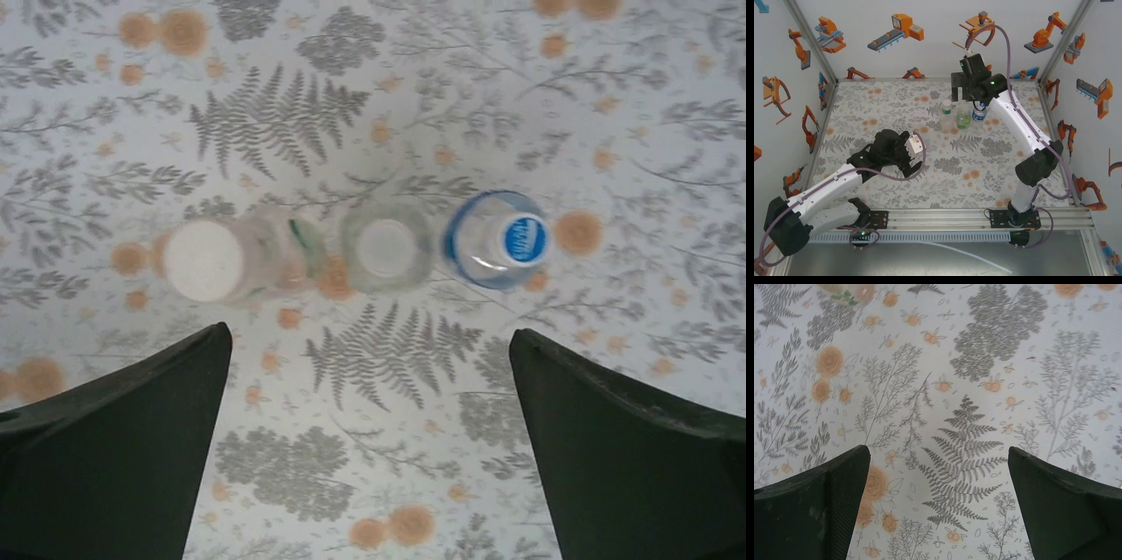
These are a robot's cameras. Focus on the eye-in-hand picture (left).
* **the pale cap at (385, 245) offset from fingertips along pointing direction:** 3.6 inches
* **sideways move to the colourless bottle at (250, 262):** left 2.2 inches
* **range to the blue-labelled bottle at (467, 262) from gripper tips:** 6.0 inches
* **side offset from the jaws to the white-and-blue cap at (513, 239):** right 3.0 inches
